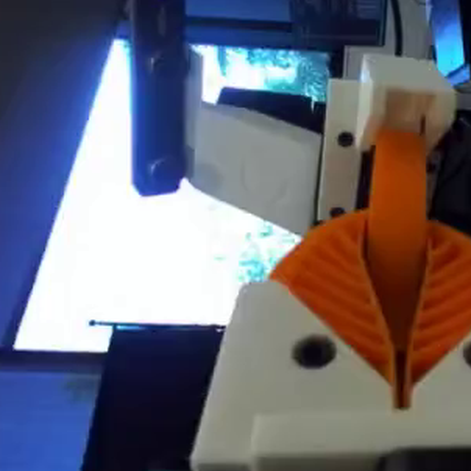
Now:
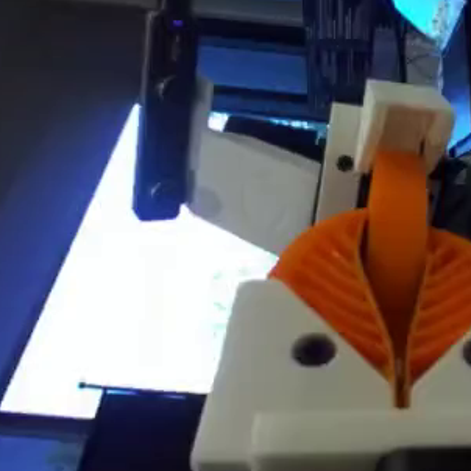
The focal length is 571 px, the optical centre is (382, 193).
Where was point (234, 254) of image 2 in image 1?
hidden
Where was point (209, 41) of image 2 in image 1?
out of view
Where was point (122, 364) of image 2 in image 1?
[129, 302]
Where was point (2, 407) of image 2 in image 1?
[16, 346]
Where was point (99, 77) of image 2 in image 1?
[71, 14]
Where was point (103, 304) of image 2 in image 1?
[104, 247]
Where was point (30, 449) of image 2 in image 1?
[50, 387]
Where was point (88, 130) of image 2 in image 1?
[67, 71]
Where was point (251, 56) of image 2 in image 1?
out of view
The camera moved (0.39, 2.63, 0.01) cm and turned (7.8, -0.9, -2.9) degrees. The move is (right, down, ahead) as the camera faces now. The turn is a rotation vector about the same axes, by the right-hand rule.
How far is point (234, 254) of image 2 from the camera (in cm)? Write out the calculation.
Match in image 1: hidden, so can't triangulate
Depth ≈ 255.9 cm
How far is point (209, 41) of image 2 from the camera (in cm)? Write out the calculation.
Match in image 1: out of view, so can't triangulate
Depth ≈ 335.5 cm
